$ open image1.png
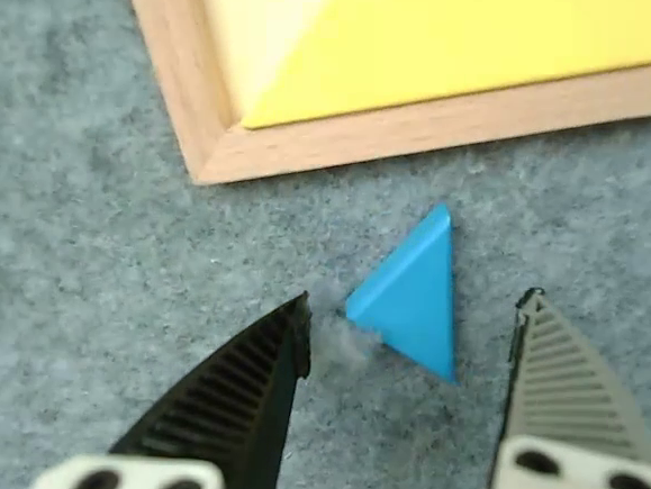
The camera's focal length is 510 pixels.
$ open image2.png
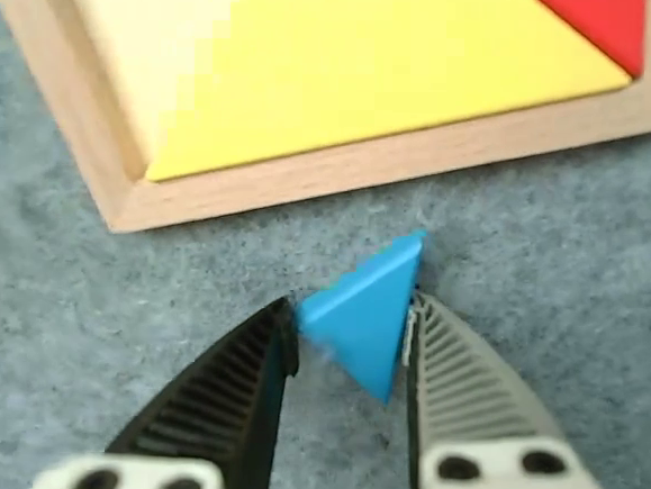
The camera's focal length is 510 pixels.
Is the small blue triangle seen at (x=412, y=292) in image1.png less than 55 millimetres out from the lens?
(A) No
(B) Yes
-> (A) No
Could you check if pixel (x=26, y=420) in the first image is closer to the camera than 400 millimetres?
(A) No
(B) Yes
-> (B) Yes
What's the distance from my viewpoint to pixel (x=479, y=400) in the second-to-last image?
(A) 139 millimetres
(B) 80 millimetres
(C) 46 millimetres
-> (A) 139 millimetres
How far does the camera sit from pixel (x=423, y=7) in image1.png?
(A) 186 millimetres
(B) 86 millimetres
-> (B) 86 millimetres
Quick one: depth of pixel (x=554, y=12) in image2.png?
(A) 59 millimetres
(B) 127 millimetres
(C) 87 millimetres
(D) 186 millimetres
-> (C) 87 millimetres
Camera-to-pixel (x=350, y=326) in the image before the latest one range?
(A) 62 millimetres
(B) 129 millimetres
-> (B) 129 millimetres
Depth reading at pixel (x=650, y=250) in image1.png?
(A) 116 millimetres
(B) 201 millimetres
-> (A) 116 millimetres
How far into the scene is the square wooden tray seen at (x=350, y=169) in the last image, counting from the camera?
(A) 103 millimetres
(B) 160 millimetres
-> (A) 103 millimetres
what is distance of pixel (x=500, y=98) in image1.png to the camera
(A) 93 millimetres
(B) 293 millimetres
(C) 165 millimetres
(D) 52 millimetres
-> (A) 93 millimetres
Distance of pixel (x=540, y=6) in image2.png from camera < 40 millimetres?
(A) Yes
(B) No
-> (B) No
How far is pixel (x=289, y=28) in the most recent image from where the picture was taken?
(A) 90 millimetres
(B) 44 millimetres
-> (A) 90 millimetres
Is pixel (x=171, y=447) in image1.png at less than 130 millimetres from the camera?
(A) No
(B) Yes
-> (B) Yes
